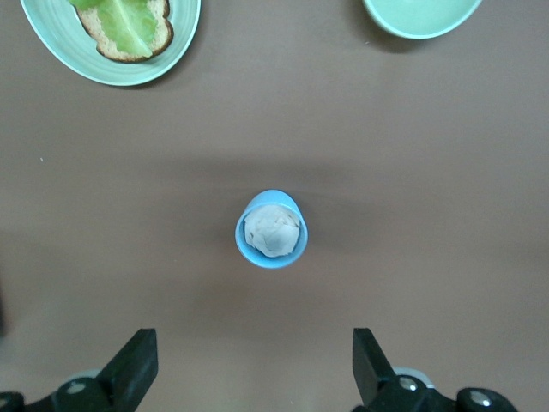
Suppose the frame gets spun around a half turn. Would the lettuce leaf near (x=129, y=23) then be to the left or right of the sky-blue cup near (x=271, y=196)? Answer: Right
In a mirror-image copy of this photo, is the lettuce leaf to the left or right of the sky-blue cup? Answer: Right
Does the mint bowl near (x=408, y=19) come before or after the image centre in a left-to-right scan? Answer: After
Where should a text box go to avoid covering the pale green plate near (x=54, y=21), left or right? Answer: Right
